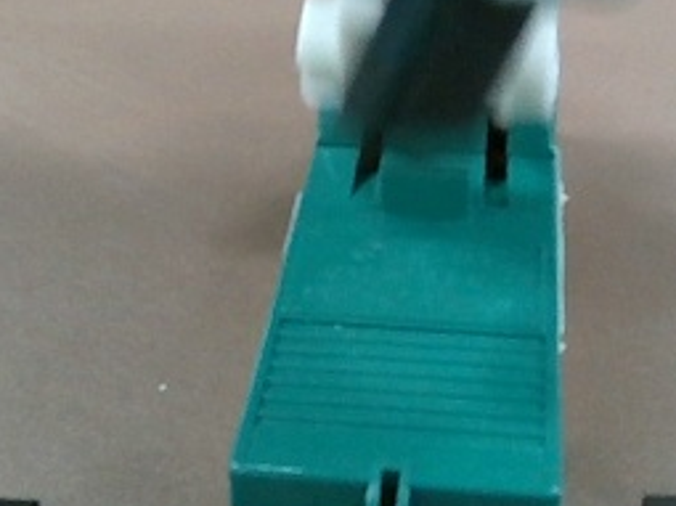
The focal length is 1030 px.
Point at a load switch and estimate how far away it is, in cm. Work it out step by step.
Location: (404, 369)
Opposite edges: (262, 351), (561, 370)
Span in pixels = √((561 − 262)² + (370 − 351)²) = 300 px
Real span ≈ 4.2 cm
Distance = focal length × real span ÷ span in pixels = 1030 × 4.2 ÷ 300 = 14.4 cm
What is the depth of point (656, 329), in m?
0.19
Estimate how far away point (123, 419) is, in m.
0.17
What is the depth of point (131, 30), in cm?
27.5
